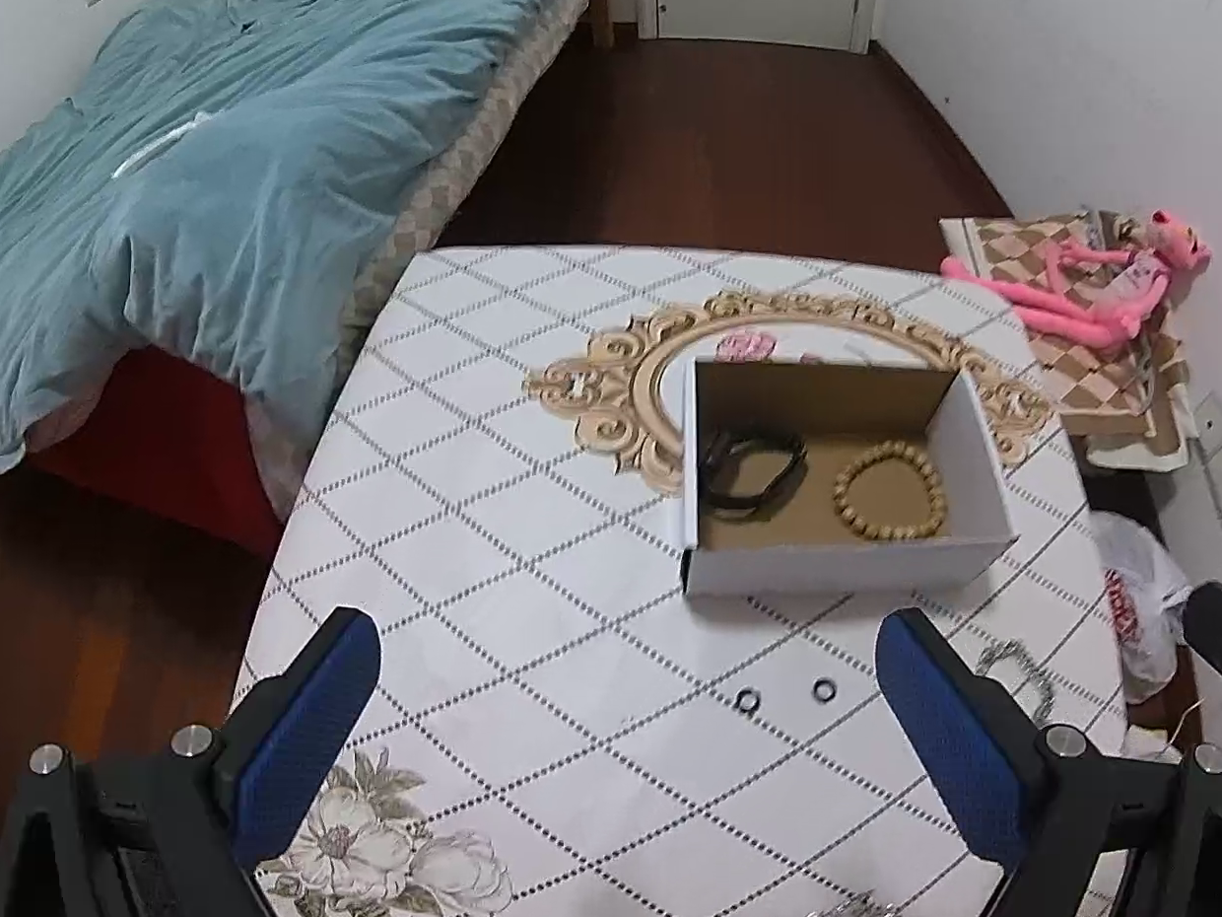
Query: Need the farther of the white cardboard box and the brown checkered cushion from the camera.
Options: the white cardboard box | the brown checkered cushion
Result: the brown checkered cushion
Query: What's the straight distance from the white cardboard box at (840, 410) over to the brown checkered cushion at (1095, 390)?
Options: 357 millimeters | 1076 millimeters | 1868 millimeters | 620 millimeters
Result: 620 millimeters
